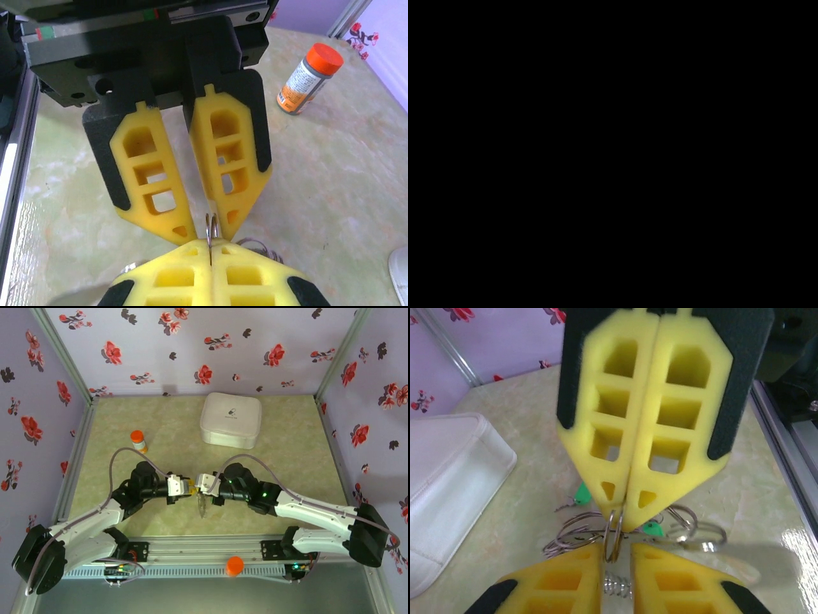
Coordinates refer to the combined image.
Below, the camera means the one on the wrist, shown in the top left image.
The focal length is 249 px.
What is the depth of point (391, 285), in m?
0.307
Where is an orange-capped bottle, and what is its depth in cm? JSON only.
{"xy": [310, 78], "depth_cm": 37.0}
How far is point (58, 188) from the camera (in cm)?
25.6
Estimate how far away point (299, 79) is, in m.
0.384
